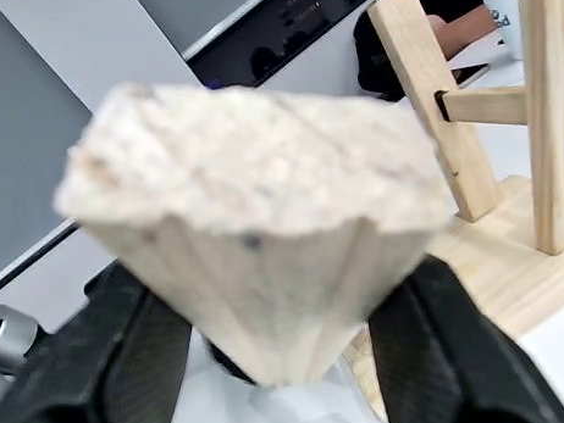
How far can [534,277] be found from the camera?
27.5 centimetres

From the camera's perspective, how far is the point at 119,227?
5.5 cm

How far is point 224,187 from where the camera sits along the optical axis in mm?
57

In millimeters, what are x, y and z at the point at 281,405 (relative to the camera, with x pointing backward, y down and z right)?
(-343, 186, -1)

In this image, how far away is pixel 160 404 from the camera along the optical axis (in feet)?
0.224

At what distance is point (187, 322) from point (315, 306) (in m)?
0.033

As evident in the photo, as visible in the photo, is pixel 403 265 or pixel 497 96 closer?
pixel 403 265

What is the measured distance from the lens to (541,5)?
0.608ft

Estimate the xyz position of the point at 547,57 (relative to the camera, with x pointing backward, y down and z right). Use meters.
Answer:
(-0.198, -0.078, 0.134)

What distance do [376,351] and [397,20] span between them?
1.020 feet

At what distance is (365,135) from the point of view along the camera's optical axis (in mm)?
64

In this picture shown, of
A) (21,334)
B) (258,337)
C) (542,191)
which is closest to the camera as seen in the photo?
(258,337)

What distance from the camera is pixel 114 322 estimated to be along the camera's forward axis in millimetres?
59

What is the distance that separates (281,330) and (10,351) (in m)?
0.423

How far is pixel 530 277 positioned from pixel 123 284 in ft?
0.984

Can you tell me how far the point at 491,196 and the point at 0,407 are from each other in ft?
1.269

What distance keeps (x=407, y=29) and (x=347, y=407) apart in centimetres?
31.8

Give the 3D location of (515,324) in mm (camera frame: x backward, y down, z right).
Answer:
(-255, 78, 159)

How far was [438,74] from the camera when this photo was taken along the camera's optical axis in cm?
33.0

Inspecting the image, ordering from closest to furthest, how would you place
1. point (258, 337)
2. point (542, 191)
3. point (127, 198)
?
point (127, 198) → point (258, 337) → point (542, 191)

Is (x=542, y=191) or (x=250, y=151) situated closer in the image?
(x=250, y=151)

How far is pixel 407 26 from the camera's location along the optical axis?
322 mm
